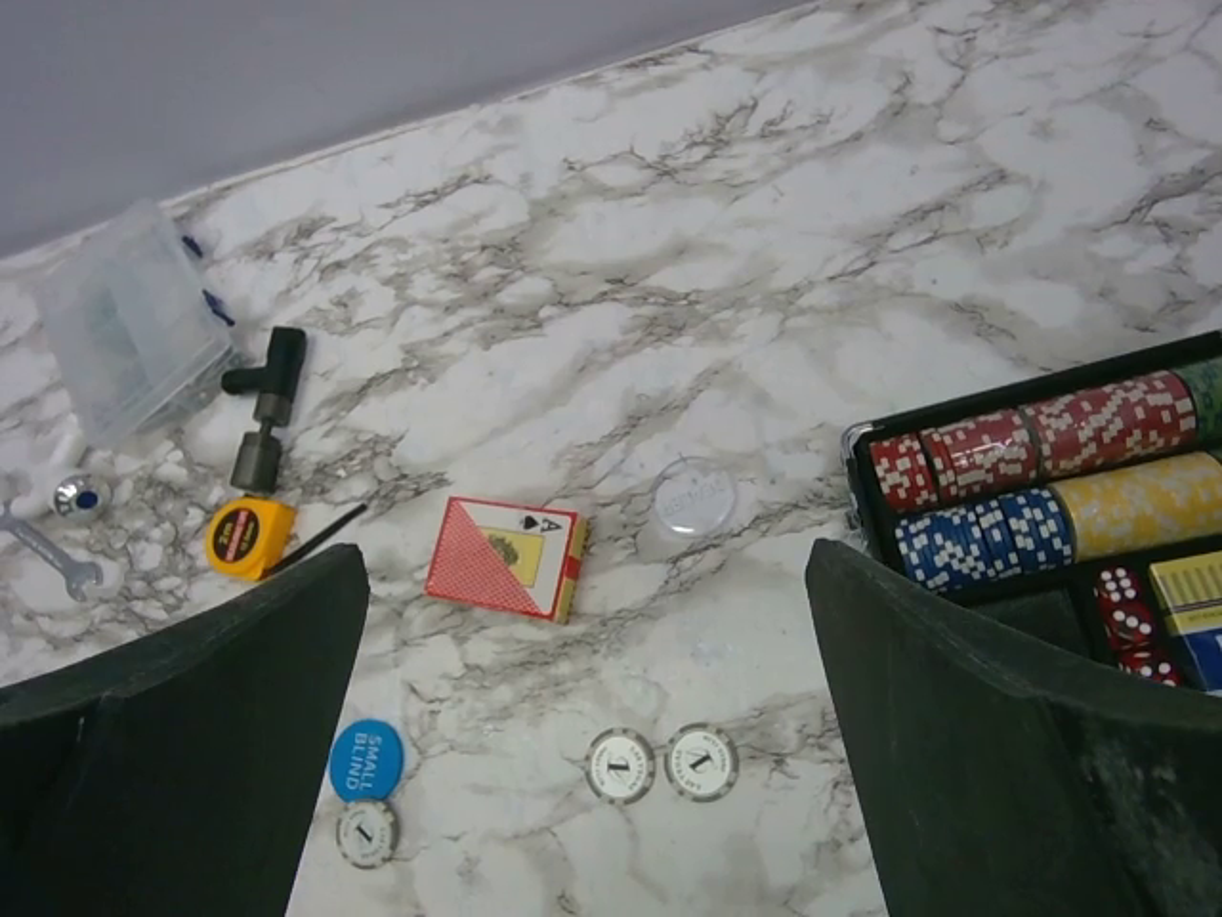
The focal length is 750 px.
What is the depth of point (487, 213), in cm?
57.9
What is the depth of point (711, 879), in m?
0.383
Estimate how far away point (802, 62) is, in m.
0.538
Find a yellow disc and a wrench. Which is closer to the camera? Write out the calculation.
Yellow disc: pixel (1165, 501), depth ~ 33.6 cm
Wrench: pixel (79, 574), depth ~ 58.1 cm
Depths: 33.6 < 58.1
Closer to the camera: yellow disc
